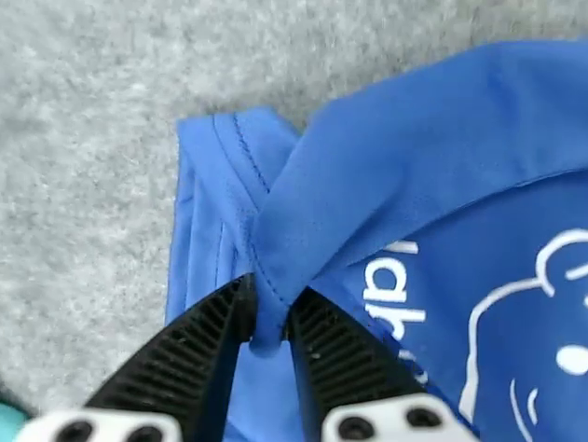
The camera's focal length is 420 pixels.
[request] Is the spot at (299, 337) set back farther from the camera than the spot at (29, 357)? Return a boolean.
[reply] false
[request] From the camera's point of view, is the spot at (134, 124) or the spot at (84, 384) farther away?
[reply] the spot at (84, 384)
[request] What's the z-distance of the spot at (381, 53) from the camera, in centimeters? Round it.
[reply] about 13 cm
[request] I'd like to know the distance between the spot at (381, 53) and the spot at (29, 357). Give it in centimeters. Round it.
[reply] about 16 cm
